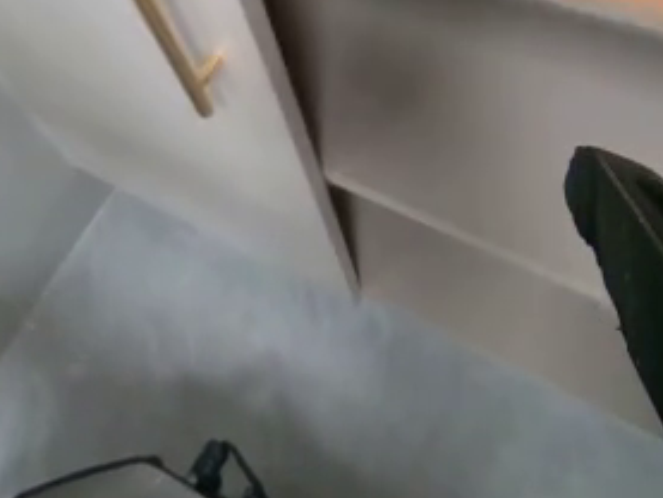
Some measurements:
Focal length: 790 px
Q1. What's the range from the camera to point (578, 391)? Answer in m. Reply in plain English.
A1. Depth: 0.820 m.

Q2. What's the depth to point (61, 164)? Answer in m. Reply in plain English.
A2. Around 0.995 m.

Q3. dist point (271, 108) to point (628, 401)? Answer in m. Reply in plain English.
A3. They're about 0.497 m apart.

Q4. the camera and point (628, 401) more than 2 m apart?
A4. no

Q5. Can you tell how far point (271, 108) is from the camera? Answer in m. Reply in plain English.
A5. Around 0.509 m.

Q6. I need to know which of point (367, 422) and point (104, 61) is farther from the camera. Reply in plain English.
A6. That would be point (367, 422).

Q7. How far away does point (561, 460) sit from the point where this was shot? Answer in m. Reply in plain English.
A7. Roughly 0.912 m from the viewpoint.

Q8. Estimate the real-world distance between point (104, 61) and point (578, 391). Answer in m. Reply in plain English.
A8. About 0.551 m apart.

